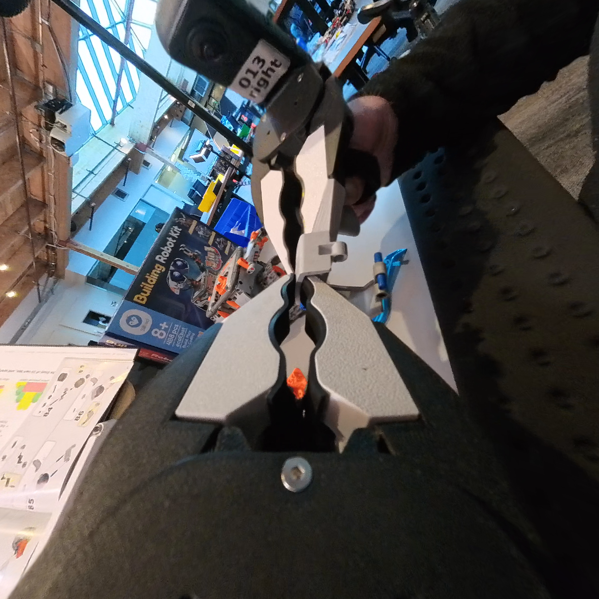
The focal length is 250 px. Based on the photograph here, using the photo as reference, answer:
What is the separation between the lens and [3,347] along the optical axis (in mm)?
426

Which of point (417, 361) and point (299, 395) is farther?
point (299, 395)

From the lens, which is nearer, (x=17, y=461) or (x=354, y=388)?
(x=354, y=388)

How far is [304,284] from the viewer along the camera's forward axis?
122mm

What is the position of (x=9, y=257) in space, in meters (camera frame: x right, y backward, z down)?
(-5.453, -4.721, -0.788)

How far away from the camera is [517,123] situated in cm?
109.1

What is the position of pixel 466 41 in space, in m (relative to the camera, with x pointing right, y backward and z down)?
(0.129, -0.195, -0.201)

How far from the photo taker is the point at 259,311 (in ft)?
0.330

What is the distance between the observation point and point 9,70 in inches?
115.82

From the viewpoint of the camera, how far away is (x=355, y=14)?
1417 millimetres

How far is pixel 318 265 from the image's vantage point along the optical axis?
0.399 ft

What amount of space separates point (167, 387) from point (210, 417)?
0.67 inches

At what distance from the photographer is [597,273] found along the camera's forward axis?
0.441ft

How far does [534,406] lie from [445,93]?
24.2 cm

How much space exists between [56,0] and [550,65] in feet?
5.902

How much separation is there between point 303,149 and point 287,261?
0.253ft

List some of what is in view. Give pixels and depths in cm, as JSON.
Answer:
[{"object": "grey panel", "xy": [316, 259], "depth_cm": 12.3}]
